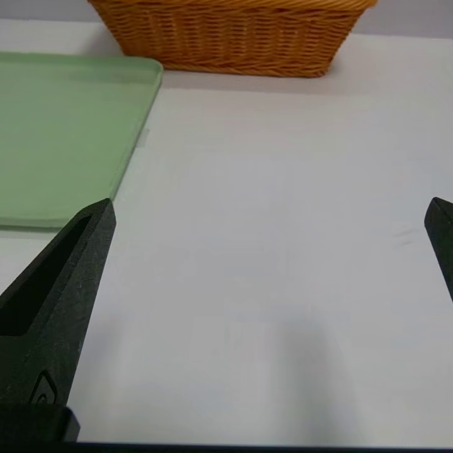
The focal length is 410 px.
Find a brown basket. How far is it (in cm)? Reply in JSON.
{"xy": [234, 36], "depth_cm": 40.8}
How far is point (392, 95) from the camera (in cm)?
42.5
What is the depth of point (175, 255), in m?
0.247
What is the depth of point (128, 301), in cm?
22.1
